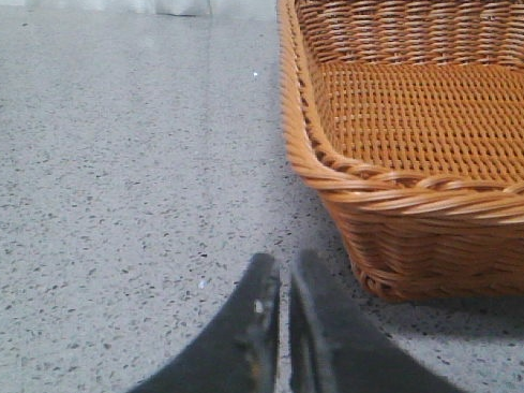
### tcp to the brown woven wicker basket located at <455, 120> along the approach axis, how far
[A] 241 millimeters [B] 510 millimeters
[A]

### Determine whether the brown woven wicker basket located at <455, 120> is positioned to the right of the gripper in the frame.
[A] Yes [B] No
[A]

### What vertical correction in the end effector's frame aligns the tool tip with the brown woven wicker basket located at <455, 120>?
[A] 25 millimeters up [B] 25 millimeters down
[B]

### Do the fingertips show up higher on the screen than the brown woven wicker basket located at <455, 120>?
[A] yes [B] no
[B]

